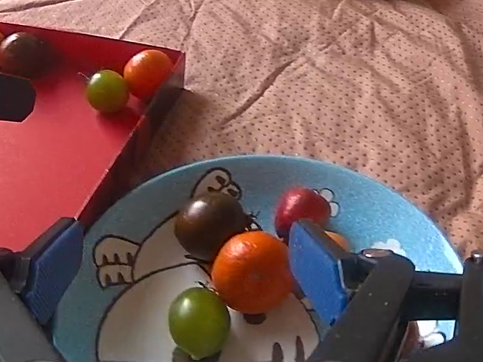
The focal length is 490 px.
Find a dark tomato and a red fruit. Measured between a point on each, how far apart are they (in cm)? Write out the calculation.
Dark tomato: at (211, 224), depth ≈ 24.8 cm
Red fruit: at (301, 205), depth ≈ 25.7 cm
Gap across the image ≈ 5.0 cm
Depth gap = 25.7 - 24.8 = 0.9 cm
Straight-line distance = √(gap across the image² + depth gap²) = √(5.0² + 0.9²) = 5.1 cm
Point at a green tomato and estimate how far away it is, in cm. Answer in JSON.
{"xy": [199, 321], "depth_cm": 20.8}
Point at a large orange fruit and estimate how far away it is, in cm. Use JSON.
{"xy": [251, 270], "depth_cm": 21.9}
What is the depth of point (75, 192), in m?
0.30
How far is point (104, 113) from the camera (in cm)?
35.7
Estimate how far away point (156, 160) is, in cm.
31.8
